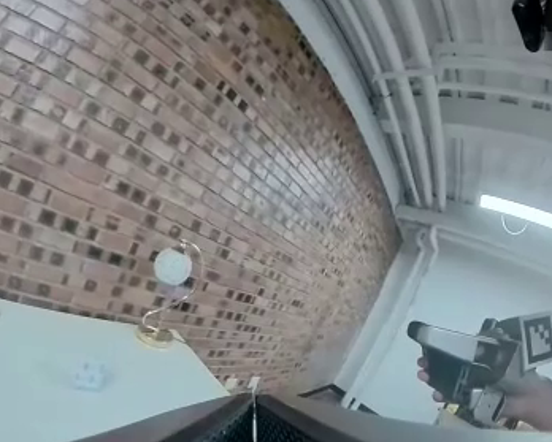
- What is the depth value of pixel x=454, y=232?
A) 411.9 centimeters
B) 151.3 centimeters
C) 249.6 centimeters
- C
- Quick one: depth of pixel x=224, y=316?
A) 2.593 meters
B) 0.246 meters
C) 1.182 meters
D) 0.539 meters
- C
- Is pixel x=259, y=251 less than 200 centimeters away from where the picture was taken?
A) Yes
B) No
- A
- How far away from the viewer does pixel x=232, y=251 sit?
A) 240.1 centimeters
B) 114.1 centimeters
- B
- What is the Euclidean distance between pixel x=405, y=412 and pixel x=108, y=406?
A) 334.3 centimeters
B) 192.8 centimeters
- A
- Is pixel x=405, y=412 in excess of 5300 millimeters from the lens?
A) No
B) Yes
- A
